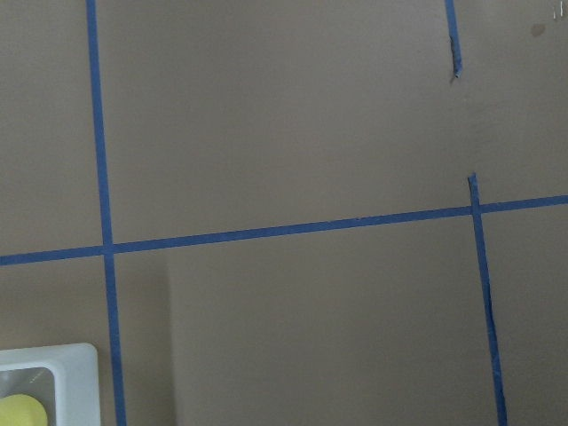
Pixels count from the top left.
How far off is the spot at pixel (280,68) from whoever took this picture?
Approximately 17.9 inches.

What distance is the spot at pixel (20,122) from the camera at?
The camera is 16.9 inches from the spot at pixel (20,122).

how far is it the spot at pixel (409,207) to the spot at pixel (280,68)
Roughly 8.2 inches.

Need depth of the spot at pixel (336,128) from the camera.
The depth is 17.9 inches.

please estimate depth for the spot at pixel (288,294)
The camera is 17.3 inches from the spot at pixel (288,294).

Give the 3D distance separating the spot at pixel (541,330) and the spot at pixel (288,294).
~11.2 inches

